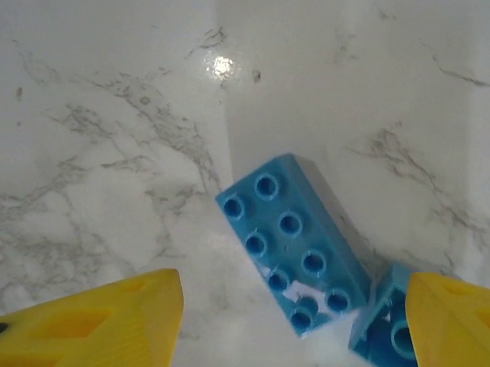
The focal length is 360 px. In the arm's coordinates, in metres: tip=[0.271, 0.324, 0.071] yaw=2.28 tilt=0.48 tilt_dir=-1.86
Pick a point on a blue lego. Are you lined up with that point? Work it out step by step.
Blue lego: pixel (312, 271)
Going straight down, the gripper lands at: (324, 246)
Gap right in the image ≈ -0.004 m
Gap up in the image ≈ -0.009 m
Image right, in the arm's axes = (cos(yaw), sin(yaw)) = (cos(2.28), sin(2.28)) = (-0.651, 0.759)
Image up, in the arm's axes = (-sin(yaw), cos(yaw)) = (-0.759, -0.651)
Move = gap right × image right + gap up × image up = -0.004 × (-0.651, 0.759) + (-0.009) × (-0.759, -0.651) = (0.009, 0.003) m
Target = tip + move = (0.271, 0.324) + (0.009, 0.003) = (0.280, 0.327) m
Length of the move = √(0.009² + 0.003²) = 0.009 m
Lined up (within 0.02 m)? 0.009 < 0.02, so yes
